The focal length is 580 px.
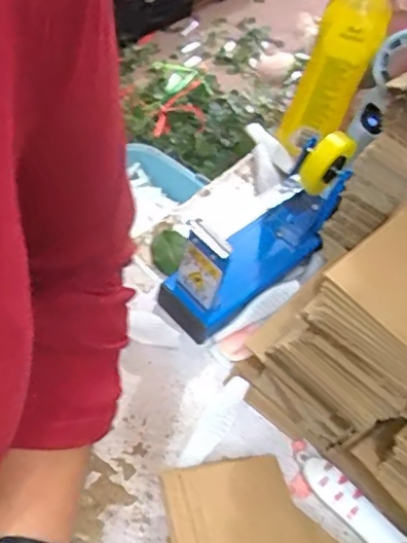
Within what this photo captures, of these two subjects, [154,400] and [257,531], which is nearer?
[257,531]

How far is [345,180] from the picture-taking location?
529mm

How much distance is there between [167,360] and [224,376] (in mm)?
52

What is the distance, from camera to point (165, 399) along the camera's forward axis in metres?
0.500

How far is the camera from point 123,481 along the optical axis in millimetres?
451

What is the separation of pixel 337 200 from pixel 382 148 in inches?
2.66

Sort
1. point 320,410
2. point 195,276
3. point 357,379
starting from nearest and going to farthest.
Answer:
point 357,379 < point 320,410 < point 195,276

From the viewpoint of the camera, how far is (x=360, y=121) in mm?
648

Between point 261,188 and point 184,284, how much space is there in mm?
185

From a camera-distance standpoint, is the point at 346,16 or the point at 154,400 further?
the point at 346,16

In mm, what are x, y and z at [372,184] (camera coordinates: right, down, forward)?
(140, -73, 514)

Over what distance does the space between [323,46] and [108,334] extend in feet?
1.348

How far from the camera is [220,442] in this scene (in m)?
0.486

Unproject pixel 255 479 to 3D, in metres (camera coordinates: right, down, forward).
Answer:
(0.037, 0.157, 0.452)

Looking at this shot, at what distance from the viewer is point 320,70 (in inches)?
24.28

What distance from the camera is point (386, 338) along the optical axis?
37.1 centimetres

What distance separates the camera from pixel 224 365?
1.721 feet

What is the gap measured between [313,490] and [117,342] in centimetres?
22.4

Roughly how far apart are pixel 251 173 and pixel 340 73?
0.142 metres

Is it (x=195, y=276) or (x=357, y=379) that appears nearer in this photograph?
(x=357, y=379)

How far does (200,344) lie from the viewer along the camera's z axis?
539 millimetres

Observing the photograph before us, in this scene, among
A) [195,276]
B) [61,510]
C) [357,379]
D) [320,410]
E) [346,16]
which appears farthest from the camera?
[346,16]

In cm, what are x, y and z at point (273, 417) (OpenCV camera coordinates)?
(5.7, 12.3, 50.6)
